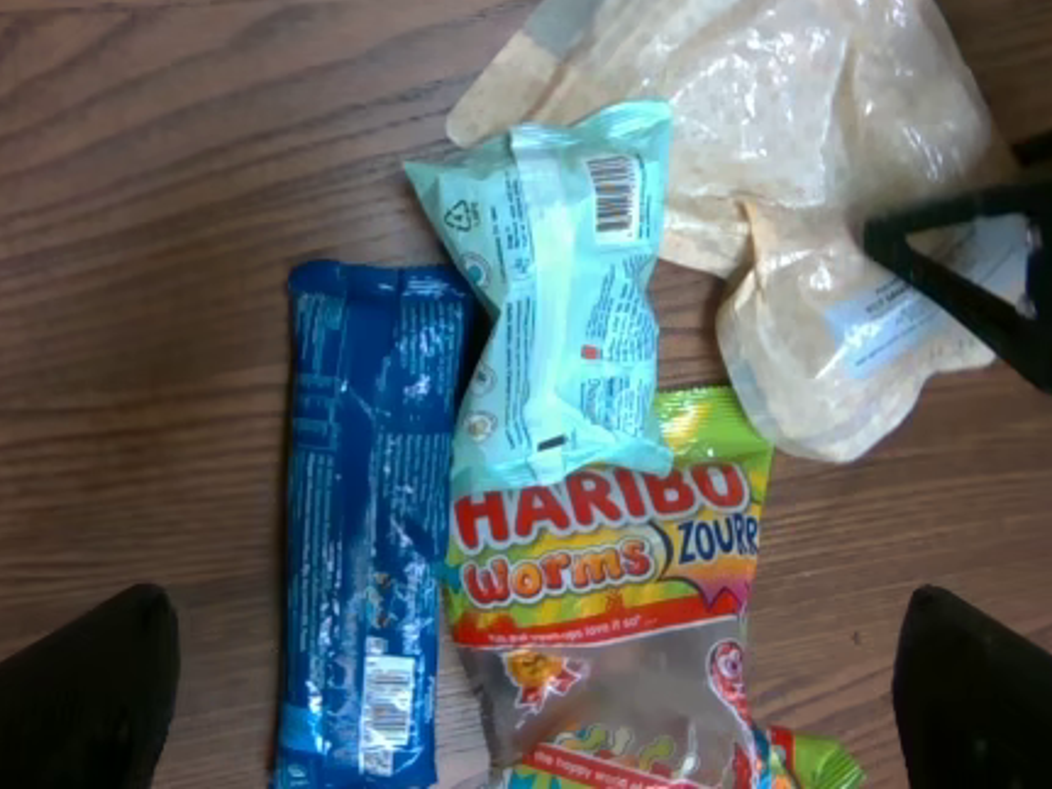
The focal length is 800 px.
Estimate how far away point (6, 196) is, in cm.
25.1
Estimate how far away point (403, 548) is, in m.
0.27
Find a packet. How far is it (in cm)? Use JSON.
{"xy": [547, 203], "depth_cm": 23.7}
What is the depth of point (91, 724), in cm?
7.9
